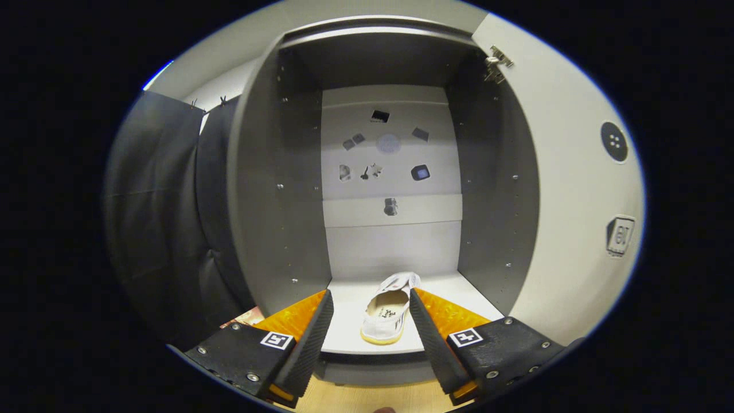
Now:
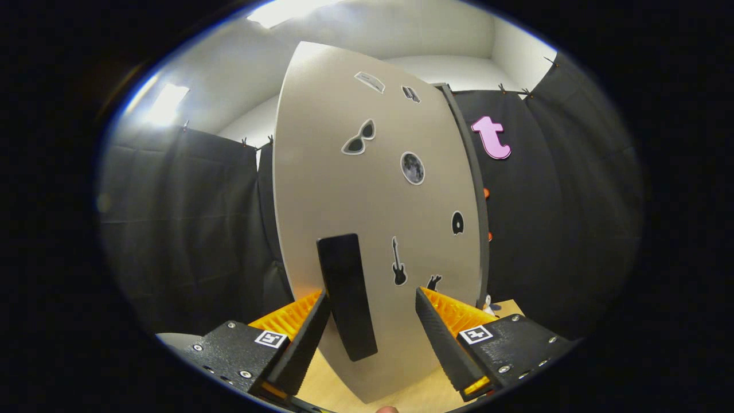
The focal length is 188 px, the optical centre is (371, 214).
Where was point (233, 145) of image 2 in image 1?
[180, 107]
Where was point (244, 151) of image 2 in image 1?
[190, 114]
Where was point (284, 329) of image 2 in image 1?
on the gripper
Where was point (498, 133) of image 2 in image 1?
hidden
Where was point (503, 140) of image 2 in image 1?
hidden
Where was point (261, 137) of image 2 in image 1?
[213, 99]
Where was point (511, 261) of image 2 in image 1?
hidden
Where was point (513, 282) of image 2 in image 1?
hidden
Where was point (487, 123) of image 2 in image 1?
hidden
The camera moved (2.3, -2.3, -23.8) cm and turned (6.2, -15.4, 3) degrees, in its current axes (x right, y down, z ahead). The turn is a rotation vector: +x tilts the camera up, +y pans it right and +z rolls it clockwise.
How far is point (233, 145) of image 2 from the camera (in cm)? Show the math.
Match in image 1: (180, 107)
Lens distortion: too large to triangulate
Depth: about 88.4 cm
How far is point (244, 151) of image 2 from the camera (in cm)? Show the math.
Match in image 1: (190, 114)
Lens distortion: too large to triangulate
Depth: about 96.5 cm
